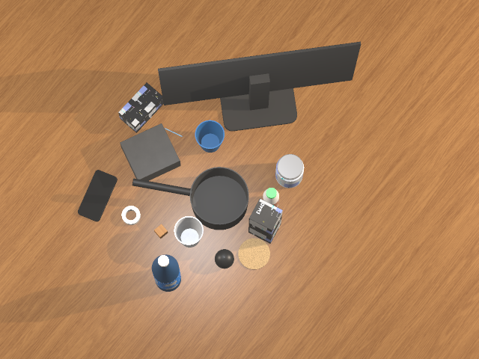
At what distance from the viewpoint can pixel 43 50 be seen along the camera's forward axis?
4.760 m

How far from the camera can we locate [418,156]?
184.55 inches

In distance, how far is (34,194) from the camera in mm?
4661

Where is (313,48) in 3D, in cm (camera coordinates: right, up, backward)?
(20.0, 35.4, -430.7)

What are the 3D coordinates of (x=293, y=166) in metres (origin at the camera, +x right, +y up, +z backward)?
(0.156, 0.038, -4.566)

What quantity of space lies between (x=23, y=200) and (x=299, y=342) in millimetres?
907

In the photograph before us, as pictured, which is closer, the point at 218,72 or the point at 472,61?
the point at 218,72

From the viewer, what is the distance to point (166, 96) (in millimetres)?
4535

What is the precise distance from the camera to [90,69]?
15.575 ft

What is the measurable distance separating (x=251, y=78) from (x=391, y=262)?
2.246 feet

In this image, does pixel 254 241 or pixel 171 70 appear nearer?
pixel 171 70

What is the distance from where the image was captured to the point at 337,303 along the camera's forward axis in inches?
180.68

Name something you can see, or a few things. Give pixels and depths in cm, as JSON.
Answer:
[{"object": "box", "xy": [265, 221], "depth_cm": 443.3}, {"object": "phone", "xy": [97, 195], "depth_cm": 465.2}]

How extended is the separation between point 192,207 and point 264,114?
1.228 ft

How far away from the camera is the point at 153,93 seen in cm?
465.5

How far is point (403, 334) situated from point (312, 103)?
0.736 meters

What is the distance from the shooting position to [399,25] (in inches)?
188.15

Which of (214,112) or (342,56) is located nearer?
(342,56)
